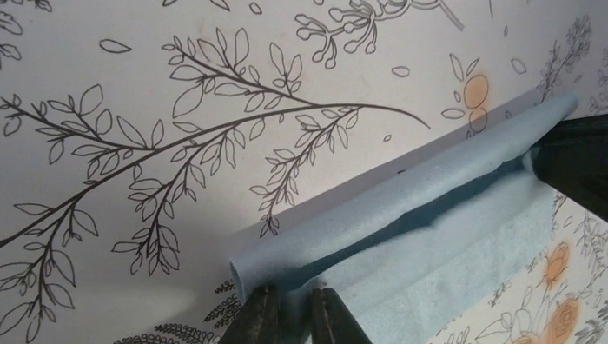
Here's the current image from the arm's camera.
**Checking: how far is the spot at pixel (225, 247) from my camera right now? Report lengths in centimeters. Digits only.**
9.3

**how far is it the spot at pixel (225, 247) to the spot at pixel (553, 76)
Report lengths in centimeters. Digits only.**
14.4

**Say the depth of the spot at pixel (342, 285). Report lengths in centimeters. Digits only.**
10.8

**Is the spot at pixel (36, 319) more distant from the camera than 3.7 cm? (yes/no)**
yes

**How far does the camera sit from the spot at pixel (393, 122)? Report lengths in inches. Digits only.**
4.5

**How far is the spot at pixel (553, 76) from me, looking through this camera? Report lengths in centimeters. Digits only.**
15.2

